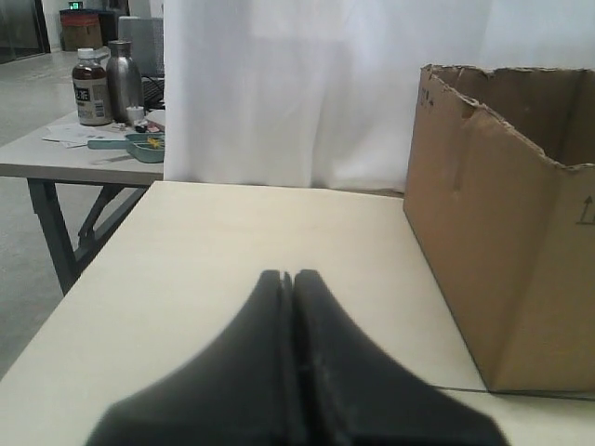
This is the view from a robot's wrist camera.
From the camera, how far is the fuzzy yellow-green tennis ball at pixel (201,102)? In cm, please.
Fuzzy yellow-green tennis ball not found.
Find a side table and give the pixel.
(85,153)
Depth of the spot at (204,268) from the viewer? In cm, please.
52.0 cm.
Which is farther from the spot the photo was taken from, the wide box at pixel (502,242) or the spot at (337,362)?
The wide box at pixel (502,242).
